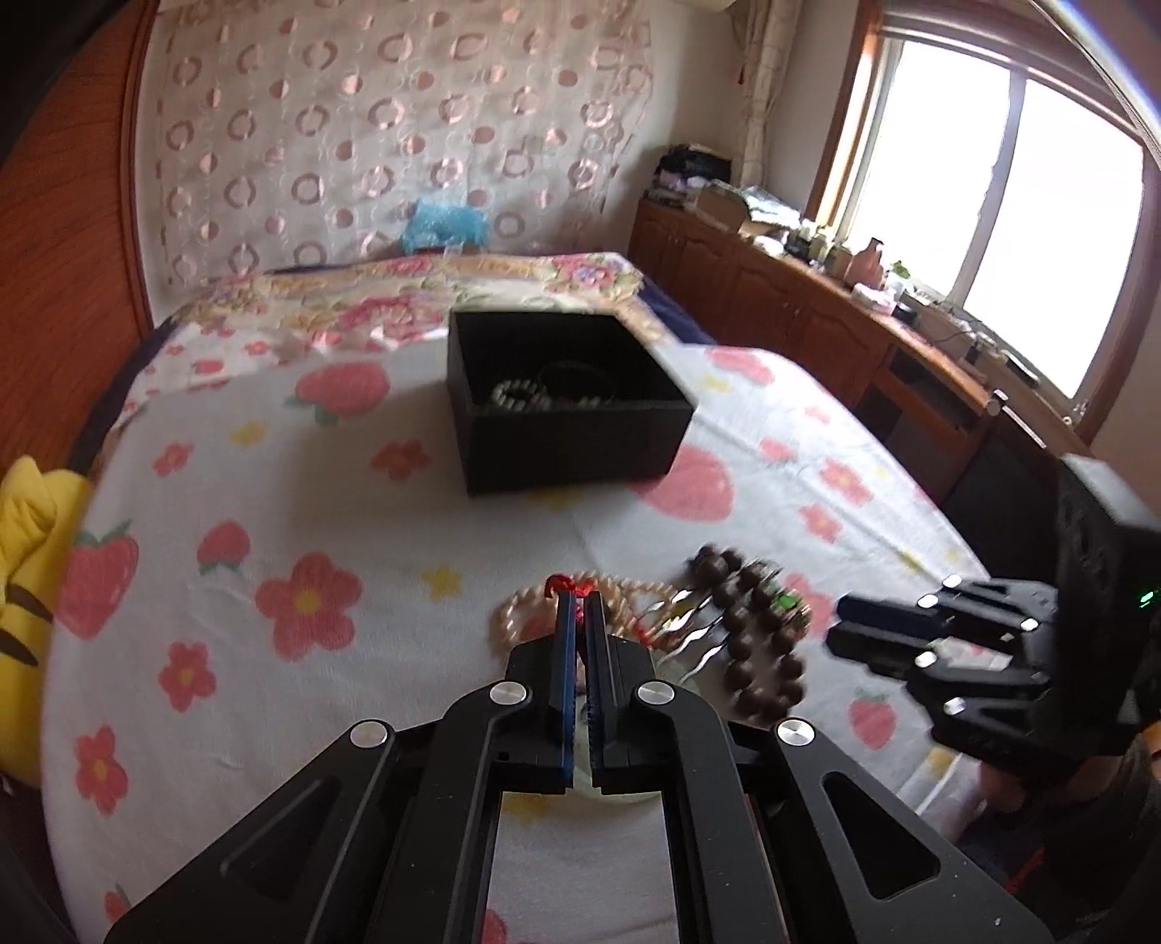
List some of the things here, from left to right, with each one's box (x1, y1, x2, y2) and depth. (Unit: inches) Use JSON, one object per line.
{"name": "blue plastic bag", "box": [401, 199, 488, 255], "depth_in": 63.7}
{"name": "black box", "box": [447, 311, 694, 495], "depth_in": 9.5}
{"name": "beaded bracelet", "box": [490, 379, 551, 411], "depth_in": 11.7}
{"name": "pearl necklace", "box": [493, 571, 679, 652], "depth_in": 8.2}
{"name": "beaded bracelet", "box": [536, 359, 617, 408], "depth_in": 12.7}
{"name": "wooden cabinet", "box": [628, 206, 673, 284], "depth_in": 75.7}
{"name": "wooden cabinet", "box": [659, 227, 731, 325], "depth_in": 67.3}
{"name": "wooden cabinet", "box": [706, 247, 794, 355], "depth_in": 58.5}
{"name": "wooden cabinet", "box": [787, 298, 890, 407], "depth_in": 47.0}
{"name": "pink bottle", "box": [843, 238, 885, 290], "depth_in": 47.8}
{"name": "wooden cabinet", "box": [852, 349, 993, 502], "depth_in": 38.2}

